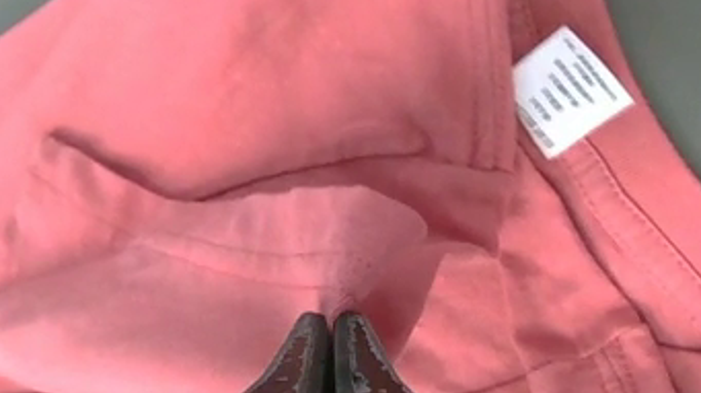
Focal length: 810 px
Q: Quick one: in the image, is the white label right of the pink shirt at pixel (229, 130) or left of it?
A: right
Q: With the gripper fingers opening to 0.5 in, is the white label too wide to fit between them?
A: Yes.
